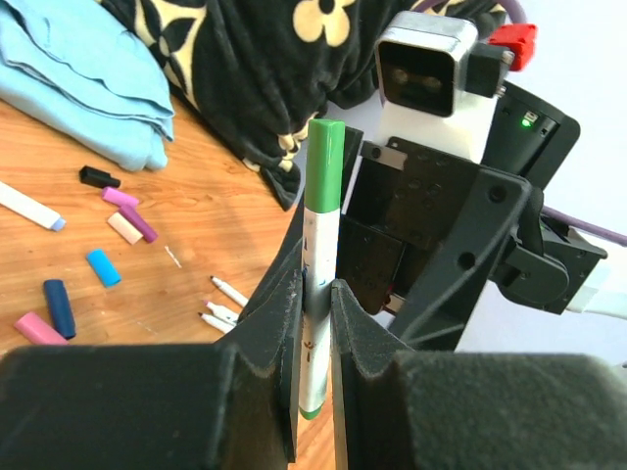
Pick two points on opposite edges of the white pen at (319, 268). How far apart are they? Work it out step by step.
Real size ≈ 1.2 cm
Edge pixels: (302, 267), (335, 269)
Size in pixels = √((335 − 302)² + (269 − 267)²) = 33 px
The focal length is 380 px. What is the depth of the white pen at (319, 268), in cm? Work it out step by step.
Depth = focal length × real size ÷ size in pixels = 380 × 1.2 ÷ 33 = 13.8 cm
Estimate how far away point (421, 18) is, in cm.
17.5
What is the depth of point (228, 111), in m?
0.56
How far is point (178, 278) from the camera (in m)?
0.37
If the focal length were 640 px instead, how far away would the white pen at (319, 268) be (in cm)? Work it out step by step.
Depth = focal length × real size ÷ size in pixels = 640 × 1.2 ÷ 33 = 23.3 cm
